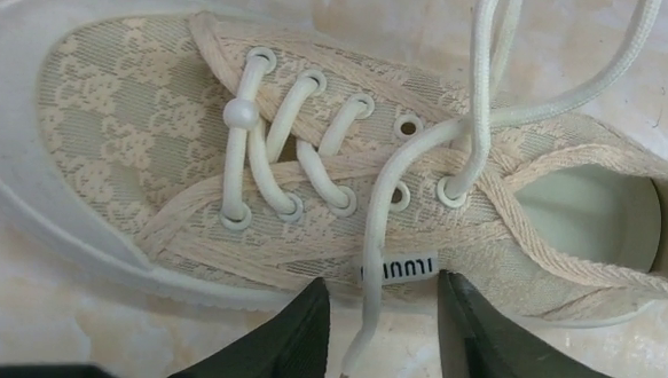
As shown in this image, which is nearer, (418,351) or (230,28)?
(230,28)

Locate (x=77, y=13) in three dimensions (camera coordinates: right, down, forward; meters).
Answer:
(-0.069, -0.048, 0.146)

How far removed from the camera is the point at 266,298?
15.4 centimetres

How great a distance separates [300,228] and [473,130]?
0.057m

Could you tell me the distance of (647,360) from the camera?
0.215 meters

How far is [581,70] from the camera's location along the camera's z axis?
0.728 feet

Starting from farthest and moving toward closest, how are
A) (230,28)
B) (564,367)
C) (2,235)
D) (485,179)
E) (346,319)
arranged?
(2,235) → (230,28) → (485,179) → (346,319) → (564,367)

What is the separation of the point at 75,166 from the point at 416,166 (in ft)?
0.305

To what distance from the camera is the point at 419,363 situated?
20.0cm

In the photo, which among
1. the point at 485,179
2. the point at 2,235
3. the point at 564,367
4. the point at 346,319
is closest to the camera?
the point at 564,367

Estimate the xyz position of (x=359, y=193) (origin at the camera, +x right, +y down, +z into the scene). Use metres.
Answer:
(0.007, 0.001, 0.140)

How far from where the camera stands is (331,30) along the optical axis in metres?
0.207

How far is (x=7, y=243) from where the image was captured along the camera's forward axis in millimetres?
186

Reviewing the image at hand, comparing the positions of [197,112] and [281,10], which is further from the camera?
[281,10]

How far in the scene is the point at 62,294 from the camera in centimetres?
18.6

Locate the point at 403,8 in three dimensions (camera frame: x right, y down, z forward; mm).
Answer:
(30, -76, 212)

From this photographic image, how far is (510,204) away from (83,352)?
0.159 m

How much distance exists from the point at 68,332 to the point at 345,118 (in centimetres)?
12.9

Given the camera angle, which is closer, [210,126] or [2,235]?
[210,126]

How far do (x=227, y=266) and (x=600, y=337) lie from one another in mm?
174

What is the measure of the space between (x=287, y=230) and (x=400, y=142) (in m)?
0.042

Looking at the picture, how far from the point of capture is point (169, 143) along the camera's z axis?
16.1cm

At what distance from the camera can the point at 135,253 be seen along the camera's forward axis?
0.146 meters
